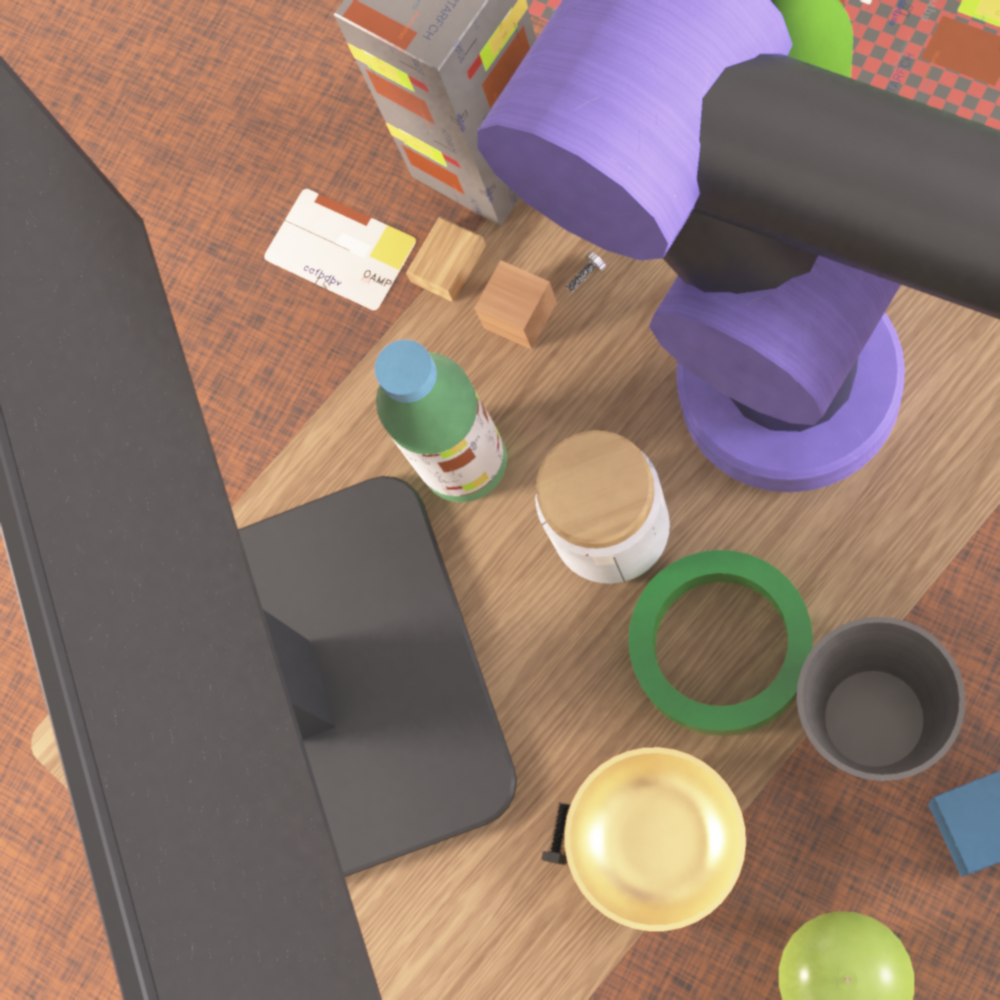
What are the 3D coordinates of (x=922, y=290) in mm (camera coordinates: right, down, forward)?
(187, -93, 764)

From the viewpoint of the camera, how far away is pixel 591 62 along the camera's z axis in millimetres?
721

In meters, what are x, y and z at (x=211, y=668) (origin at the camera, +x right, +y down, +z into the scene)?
(-0.125, 0.073, 0.748)

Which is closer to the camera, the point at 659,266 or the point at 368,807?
the point at 368,807

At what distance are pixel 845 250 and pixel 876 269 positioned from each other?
0.058 ft

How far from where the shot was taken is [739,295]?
2.684 feet

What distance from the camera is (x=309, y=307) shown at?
1.09 m

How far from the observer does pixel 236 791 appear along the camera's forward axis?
0.71m

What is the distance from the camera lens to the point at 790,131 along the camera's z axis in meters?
0.72

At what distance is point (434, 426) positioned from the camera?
3.010 ft

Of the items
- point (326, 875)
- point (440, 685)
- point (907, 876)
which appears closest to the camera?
point (326, 875)

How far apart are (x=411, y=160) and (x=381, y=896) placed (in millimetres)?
447

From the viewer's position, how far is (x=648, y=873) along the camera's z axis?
962 millimetres

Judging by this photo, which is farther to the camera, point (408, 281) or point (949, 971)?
point (408, 281)

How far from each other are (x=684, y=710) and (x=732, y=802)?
0.06m

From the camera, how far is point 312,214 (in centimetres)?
110.8

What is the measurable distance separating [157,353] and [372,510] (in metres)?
0.21
